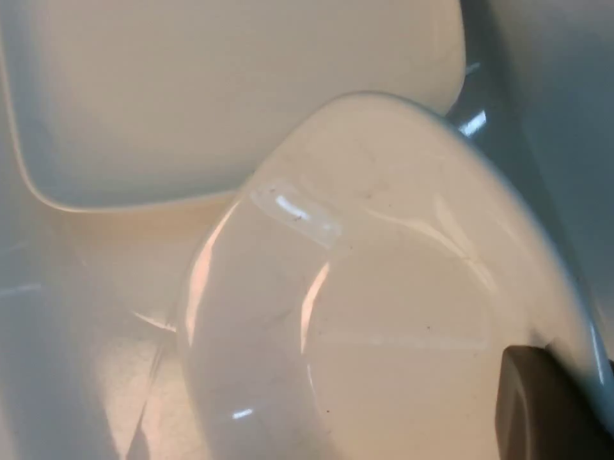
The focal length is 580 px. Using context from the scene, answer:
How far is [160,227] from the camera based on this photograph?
1.120 feet

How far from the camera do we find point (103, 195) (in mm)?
301

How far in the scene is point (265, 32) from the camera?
30.2cm

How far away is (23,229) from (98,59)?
118 millimetres

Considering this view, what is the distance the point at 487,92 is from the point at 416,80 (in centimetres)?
5.6

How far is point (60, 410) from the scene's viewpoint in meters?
0.343

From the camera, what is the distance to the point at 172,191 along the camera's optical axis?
30.0cm

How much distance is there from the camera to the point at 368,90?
11.05 inches

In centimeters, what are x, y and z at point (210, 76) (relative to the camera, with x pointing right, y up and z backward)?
(-5.0, 8.0, -30.6)

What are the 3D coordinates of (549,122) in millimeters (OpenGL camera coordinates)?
(127, 57, -299)

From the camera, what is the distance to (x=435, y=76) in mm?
272

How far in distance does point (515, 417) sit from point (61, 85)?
0.949 feet

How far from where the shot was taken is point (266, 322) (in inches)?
6.74

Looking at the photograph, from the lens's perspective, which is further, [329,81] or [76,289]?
[76,289]

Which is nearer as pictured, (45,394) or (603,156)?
(603,156)

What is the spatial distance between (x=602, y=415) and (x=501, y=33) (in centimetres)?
25.9

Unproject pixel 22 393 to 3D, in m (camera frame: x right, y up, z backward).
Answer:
(-0.165, -0.095, -0.347)

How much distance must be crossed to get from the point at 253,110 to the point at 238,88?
1.4 centimetres

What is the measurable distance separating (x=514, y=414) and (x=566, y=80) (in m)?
0.248

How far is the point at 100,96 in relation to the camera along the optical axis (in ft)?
1.026

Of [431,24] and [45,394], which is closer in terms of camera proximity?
[431,24]
